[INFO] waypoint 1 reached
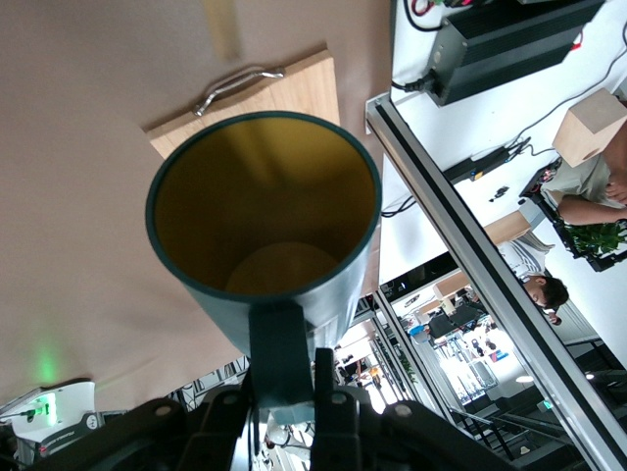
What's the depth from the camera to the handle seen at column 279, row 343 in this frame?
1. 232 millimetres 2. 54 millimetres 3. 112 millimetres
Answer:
3
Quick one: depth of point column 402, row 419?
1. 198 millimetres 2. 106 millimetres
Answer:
2
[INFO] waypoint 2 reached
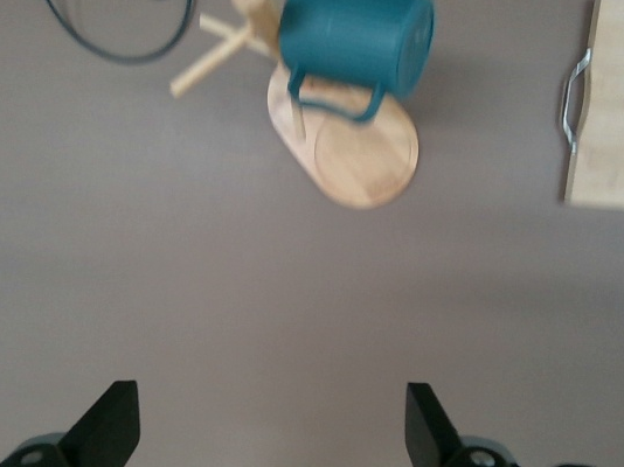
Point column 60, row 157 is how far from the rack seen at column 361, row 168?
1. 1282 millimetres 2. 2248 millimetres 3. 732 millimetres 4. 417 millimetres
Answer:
4
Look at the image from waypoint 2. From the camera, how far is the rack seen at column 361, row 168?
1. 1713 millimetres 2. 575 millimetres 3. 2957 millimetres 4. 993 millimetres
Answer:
2
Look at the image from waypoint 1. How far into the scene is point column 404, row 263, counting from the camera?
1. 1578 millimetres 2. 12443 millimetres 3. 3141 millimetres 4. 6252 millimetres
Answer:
1
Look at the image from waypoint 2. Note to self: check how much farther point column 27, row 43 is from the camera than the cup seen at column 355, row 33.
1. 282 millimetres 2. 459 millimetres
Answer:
1
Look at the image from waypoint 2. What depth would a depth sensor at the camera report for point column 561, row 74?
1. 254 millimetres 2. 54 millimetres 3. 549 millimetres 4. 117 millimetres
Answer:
3
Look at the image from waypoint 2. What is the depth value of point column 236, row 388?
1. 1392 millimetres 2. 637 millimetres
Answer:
2
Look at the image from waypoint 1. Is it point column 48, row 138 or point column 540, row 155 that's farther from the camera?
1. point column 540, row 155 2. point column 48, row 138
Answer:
1
